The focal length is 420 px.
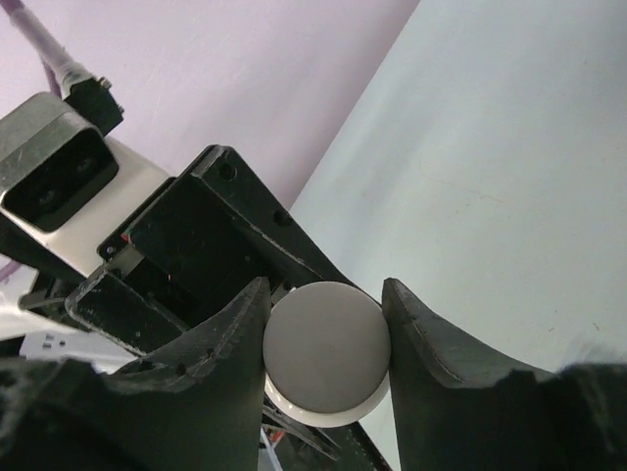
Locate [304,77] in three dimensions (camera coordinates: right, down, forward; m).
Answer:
(-0.016, -0.284, 0.757)

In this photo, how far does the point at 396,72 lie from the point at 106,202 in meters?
0.644

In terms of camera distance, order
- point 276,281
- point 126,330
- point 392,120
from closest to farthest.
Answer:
point 126,330 → point 276,281 → point 392,120

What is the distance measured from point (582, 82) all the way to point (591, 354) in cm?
29.6

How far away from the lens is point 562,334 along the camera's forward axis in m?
0.372

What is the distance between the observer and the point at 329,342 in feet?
0.405

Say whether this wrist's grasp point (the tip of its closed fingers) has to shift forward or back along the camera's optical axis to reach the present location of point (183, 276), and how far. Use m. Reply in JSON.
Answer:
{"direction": "forward", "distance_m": 0.049}

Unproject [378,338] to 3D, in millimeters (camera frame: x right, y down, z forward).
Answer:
(19, 30, 124)

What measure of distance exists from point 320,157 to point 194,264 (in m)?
0.660

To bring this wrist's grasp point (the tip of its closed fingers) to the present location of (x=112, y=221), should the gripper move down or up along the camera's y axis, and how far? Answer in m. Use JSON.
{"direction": "up", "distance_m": 0.024}

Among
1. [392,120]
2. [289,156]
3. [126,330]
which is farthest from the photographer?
[289,156]

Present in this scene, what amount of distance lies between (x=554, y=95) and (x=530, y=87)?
3.7 centimetres

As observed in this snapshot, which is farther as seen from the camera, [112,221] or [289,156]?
[289,156]

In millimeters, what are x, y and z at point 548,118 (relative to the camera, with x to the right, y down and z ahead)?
(267, -134, 467)

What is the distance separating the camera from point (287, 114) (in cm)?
77.2

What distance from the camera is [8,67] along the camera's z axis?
0.585 m

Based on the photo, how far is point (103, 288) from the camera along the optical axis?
16.9cm

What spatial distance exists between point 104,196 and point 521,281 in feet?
1.269

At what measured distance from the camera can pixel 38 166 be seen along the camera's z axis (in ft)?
0.484

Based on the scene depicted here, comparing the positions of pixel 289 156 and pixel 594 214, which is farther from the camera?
pixel 289 156

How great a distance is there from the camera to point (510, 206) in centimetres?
46.2

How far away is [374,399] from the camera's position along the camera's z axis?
12.2cm

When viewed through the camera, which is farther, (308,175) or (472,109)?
(308,175)

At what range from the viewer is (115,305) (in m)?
0.170

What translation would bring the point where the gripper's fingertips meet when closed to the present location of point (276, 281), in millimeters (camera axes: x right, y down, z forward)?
(-25, 6, 74)

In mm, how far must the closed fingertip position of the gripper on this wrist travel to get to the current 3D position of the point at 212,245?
78
